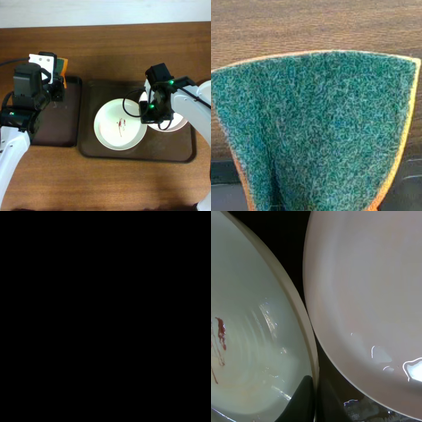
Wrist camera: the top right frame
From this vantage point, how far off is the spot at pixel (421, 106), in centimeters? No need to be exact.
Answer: 36 centimeters
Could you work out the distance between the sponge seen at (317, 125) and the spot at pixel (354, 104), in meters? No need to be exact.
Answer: 0.01 meters
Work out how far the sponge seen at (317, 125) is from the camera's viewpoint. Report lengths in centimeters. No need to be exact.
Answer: 10 centimeters
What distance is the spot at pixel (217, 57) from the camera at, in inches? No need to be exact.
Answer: 15 inches
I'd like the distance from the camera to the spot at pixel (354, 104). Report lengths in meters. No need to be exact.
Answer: 0.10 meters
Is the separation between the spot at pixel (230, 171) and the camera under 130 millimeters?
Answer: no
